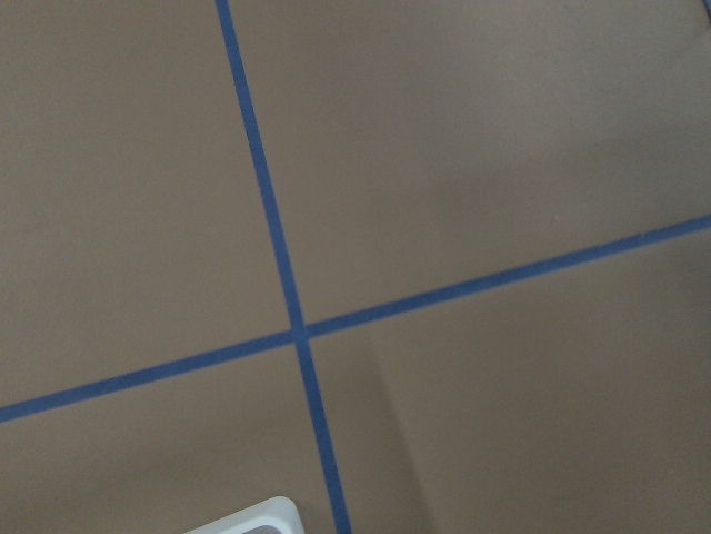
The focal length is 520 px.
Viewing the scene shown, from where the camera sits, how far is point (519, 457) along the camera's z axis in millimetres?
356

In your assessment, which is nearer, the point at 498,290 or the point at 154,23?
the point at 498,290

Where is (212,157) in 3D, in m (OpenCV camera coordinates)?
(-0.110, -0.086, 0.395)

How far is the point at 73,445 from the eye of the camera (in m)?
0.348

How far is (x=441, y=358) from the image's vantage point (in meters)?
0.369

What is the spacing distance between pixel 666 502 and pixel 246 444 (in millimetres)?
291

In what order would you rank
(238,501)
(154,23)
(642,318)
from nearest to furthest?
(238,501), (642,318), (154,23)

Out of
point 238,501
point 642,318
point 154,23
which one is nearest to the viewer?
point 238,501

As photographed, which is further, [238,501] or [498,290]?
[498,290]

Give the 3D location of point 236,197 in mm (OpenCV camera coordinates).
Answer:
(-90, -55, 389)

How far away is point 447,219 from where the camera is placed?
0.391 meters

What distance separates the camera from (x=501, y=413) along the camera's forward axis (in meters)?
0.362

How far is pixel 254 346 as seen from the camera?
1.202ft

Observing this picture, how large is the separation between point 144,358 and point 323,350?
125 millimetres

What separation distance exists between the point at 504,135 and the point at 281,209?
18.5 centimetres

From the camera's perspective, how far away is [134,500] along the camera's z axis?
34.2 centimetres

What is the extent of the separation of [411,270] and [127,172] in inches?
8.91

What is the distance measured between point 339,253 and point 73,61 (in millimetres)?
261

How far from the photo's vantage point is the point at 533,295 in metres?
0.381

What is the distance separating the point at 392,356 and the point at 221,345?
12.1 centimetres

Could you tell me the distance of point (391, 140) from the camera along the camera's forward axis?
15.88 inches

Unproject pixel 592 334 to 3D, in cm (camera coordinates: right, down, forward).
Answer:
(17.2, 4.7, 37.6)

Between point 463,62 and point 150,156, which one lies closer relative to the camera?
point 150,156
